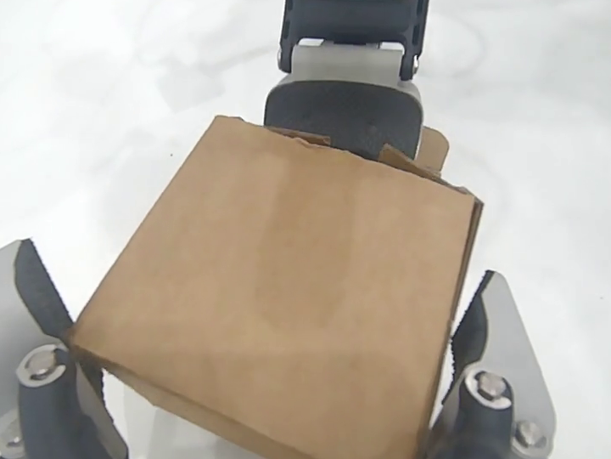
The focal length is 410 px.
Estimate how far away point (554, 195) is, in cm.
20.6
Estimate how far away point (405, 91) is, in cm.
14.1
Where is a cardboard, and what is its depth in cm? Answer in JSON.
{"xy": [283, 297], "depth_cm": 9.5}
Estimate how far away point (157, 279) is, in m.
0.098
